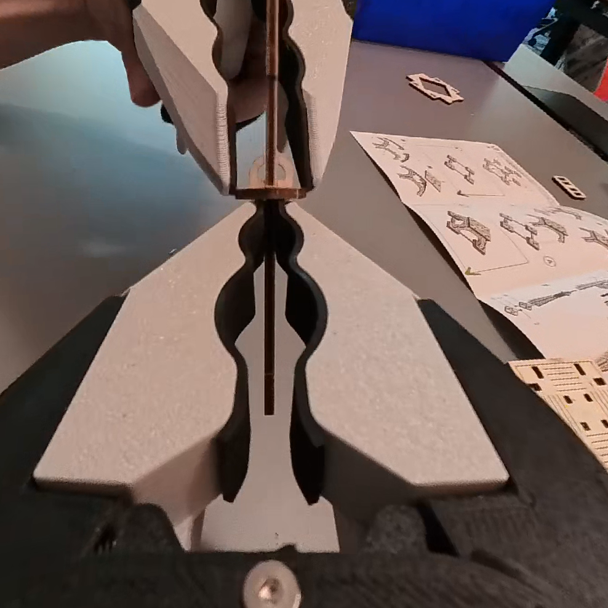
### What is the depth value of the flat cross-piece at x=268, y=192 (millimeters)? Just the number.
126

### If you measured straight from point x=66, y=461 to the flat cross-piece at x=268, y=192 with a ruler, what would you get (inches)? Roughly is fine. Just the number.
3

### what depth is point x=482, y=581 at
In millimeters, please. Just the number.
56

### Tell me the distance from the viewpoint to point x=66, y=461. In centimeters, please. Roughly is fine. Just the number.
7

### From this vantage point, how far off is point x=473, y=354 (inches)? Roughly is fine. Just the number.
3

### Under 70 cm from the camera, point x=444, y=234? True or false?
True.

